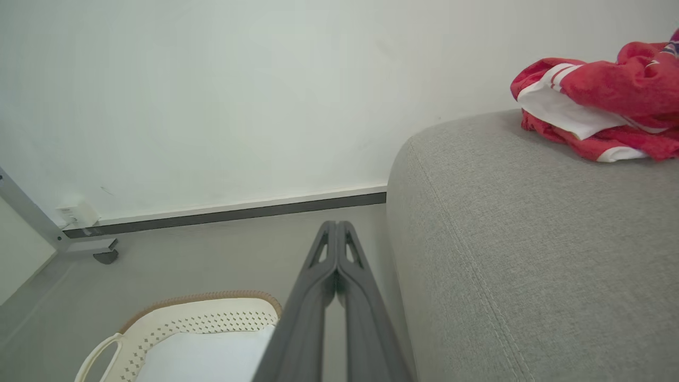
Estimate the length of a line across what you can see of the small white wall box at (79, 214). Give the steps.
Real size ≈ 9.7 cm
Edges: (64, 219), (95, 211)
Apparent size = √((95 − 64)² + (219 − 211)²) = 32 px
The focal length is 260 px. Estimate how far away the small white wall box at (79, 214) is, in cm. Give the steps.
Depth = focal length × real size / apparent size = 260 × 9.7 / 32 = 78.8 cm
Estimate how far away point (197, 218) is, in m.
0.869
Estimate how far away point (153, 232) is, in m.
0.896
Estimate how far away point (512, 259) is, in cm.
20.8
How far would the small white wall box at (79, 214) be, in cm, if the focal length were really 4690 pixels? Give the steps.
Depth = focal length × real size / apparent size = 4690 × 9.7 / 32 = 1421.7 cm
